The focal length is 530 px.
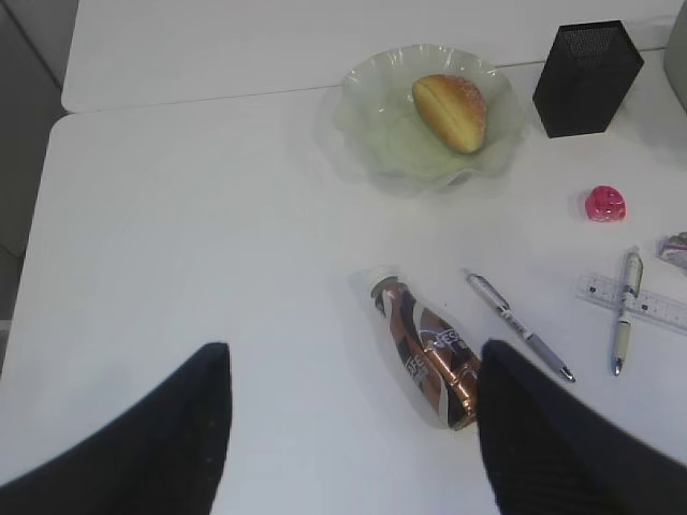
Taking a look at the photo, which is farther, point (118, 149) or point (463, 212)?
point (118, 149)

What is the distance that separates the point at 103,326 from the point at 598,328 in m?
0.494

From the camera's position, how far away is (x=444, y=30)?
75.8 cm

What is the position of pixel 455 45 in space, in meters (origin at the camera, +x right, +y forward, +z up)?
(0.156, 0.740, 0.272)

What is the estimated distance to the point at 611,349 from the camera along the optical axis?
510 millimetres

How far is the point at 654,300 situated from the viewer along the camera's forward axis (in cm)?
52.5

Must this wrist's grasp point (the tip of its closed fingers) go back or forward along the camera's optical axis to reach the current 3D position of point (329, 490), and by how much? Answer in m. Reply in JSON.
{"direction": "forward", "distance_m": 0.336}

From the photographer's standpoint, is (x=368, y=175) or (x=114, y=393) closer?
(x=114, y=393)

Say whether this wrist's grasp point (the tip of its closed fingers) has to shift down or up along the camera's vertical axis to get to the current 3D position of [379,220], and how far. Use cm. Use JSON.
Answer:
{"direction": "up", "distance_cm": 5.4}

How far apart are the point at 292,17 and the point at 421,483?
2.117 feet

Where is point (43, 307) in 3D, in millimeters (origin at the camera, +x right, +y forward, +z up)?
(-313, 556, -70)

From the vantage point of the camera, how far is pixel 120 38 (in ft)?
2.537

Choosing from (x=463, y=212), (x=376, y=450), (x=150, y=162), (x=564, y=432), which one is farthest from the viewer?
(x=150, y=162)

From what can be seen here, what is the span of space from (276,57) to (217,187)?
231mm

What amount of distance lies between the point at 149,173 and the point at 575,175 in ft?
1.658

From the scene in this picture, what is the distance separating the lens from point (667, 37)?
73.3 centimetres

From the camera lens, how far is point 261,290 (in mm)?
556

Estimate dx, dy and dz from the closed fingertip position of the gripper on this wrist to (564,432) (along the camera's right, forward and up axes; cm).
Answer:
(3.1, -4.0, 0.2)

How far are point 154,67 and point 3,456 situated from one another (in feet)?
1.674

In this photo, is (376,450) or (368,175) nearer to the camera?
(376,450)

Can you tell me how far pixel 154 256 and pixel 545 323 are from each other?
41.7cm

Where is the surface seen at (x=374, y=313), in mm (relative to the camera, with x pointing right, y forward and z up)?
(31, 537, -75)

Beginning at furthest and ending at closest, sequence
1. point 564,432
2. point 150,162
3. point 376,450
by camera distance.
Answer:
point 150,162
point 376,450
point 564,432

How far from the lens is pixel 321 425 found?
1.587 feet

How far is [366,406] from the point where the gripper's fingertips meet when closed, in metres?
0.390

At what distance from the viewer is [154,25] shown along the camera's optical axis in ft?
2.579

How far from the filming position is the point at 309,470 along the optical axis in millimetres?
465
